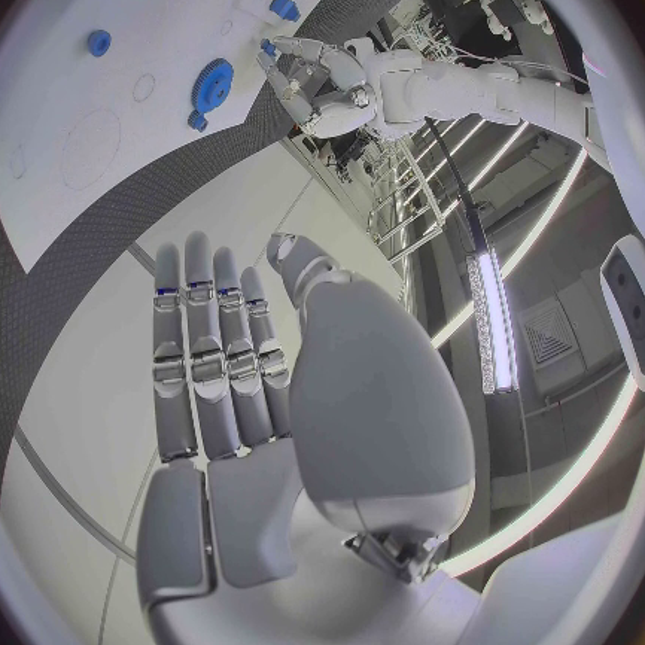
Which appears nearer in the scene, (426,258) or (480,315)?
(480,315)

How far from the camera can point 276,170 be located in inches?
36.37

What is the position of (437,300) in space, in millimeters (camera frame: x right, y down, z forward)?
(1276, -191, 2026)

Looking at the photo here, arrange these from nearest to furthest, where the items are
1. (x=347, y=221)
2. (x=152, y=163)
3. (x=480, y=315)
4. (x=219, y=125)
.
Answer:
(x=152, y=163) → (x=219, y=125) → (x=480, y=315) → (x=347, y=221)

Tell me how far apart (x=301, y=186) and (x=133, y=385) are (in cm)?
116.0

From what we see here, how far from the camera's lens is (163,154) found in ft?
0.541

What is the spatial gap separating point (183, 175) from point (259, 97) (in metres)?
0.178

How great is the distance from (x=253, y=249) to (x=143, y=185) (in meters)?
0.753

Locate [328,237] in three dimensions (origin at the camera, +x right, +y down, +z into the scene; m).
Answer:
(0.035, -0.374, 1.068)

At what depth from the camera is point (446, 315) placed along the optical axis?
1890 millimetres

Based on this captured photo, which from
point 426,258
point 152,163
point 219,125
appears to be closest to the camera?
point 152,163

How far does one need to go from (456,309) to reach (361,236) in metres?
1.366

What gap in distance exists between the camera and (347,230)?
1.113 meters

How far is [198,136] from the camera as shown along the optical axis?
0.683 ft

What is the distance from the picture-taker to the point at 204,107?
160mm

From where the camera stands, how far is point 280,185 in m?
0.948

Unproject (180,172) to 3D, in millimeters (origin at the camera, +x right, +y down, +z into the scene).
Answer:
(-221, -190, 232)

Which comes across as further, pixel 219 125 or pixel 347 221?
pixel 347 221

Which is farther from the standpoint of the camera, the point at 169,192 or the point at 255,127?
the point at 255,127

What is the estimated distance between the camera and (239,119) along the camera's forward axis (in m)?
0.270

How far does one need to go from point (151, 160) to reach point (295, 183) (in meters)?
0.958

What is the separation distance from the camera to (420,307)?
2.162 m

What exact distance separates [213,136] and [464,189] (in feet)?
2.474
